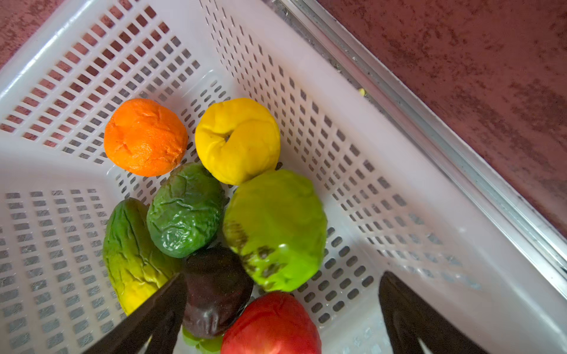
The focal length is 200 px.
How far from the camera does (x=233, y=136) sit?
0.146 meters

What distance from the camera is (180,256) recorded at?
0.164 metres

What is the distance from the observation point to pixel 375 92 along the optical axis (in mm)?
229

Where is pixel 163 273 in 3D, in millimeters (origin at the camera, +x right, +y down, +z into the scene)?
(-97, 80, 167)

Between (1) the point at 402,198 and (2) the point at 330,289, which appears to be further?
(2) the point at 330,289

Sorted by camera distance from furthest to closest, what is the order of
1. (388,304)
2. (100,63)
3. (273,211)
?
(100,63) > (273,211) > (388,304)

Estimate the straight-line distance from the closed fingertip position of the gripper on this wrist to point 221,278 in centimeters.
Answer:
6.9

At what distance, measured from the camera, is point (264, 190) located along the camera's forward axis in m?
0.133

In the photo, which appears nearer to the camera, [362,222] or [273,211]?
[273,211]

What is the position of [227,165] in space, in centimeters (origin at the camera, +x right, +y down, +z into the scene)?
(-3.9, -0.4, 14.6)

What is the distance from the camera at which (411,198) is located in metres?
0.088

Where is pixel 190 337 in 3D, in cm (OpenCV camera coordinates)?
(-6.6, 11.5, 14.8)

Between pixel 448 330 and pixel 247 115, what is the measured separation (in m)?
0.144

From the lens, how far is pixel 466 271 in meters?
0.085

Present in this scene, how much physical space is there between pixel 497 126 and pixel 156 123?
0.306 m

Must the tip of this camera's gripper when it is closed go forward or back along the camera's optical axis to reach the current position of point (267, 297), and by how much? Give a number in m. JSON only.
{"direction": "forward", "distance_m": 0.049}

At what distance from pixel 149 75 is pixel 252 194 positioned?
0.176 m

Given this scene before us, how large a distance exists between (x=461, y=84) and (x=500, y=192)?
10.7cm

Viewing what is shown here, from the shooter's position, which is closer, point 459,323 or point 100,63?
point 459,323

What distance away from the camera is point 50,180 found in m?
0.201

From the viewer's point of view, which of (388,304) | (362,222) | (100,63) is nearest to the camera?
(388,304)

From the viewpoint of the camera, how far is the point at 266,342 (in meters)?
0.118

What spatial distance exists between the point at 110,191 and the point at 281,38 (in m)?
0.259

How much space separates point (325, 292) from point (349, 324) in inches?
1.07

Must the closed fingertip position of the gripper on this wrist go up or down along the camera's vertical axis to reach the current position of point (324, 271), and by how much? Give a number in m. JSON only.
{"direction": "down", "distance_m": 0.031}

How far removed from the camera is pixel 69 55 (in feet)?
0.546

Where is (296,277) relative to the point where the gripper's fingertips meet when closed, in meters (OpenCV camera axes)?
(0.011, 0.012, 0.031)
